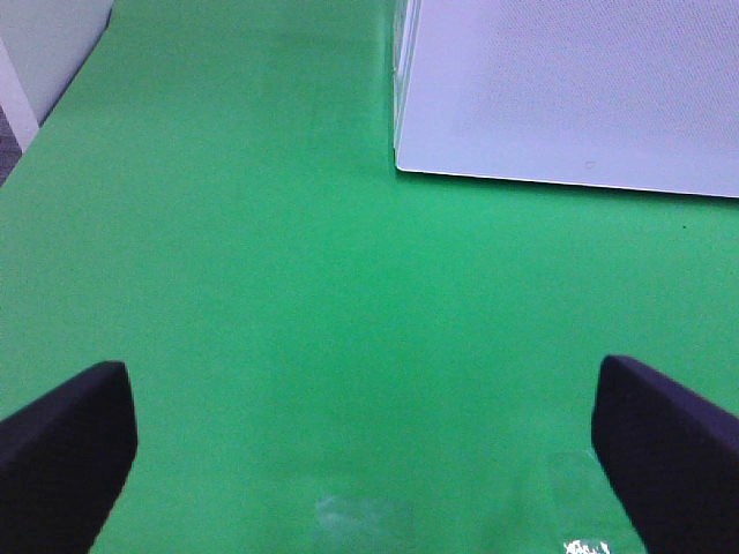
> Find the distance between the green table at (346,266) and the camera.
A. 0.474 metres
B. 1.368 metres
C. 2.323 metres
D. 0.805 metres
A
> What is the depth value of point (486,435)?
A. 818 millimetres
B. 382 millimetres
B
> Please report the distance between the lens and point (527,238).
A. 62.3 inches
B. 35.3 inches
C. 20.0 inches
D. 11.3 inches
C
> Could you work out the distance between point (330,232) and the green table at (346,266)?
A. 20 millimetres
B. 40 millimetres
B
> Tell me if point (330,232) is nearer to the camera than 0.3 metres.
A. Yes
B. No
B
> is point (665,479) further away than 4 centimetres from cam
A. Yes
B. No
A
